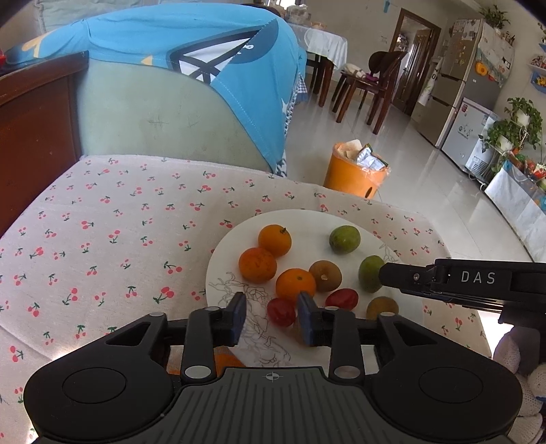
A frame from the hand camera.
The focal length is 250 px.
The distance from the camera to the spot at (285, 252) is 23.7 centimetres.
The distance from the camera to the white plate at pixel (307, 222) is 28.3 centimetres.
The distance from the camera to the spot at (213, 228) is 26.2 centimetres.
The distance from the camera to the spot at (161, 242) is 23.2 centimetres.
